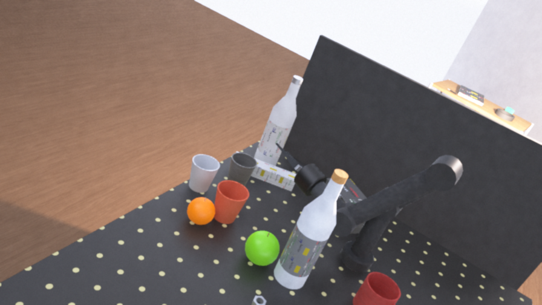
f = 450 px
**Question:** Okay, the point at (x=519, y=230) versus the bottle @ (x=310, y=235): which one's closer to the camera?
**Answer:** Looks like the bottle @ (x=310, y=235).

**Question:** Okay, the point at (x=82, y=167) versus the cup @ (x=228, y=206): which one's closer to the camera?
**Answer:** Looks like the cup @ (x=228, y=206).

**Question:** Okay, the point at (x=366, y=90) versus the point at (x=326, y=260): which one's closer to the camera?
**Answer:** Looks like the point at (x=326, y=260).

**Question:** Okay, the point at (x=1, y=294) versus the point at (x=107, y=156): which one's closer to the camera?
**Answer:** Looks like the point at (x=1, y=294).

**Question:** Camera distance of the point at (x=391, y=293)? A rough figure will do.
**Answer:** 1.05 meters from the camera.

